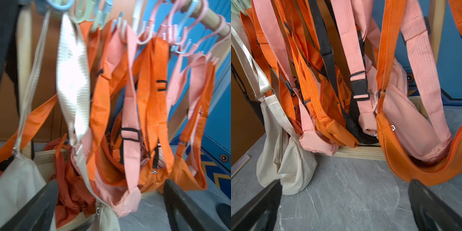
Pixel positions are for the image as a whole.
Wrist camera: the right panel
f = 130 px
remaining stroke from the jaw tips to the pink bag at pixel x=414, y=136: 0.206 m
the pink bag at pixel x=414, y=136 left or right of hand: right
